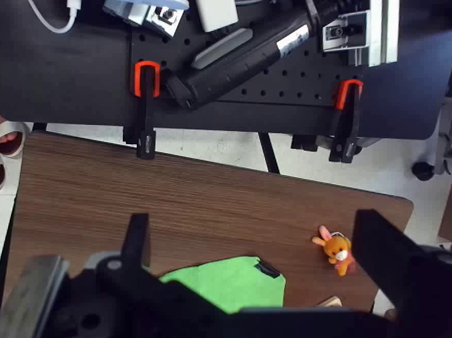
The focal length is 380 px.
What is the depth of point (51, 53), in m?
0.433
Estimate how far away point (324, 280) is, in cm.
67.8
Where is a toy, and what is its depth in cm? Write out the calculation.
Pixel: (336, 244)
Edges: (319, 226), (349, 264)
Apparent span = √((349 - 319)² + (264 - 226)²) = 48 px
Physical span ≈ 8.2 cm
Depth = focal length × physical span / apparent span = 380 × 8.2 / 48 = 64.9 cm
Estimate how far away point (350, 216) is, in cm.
65.1
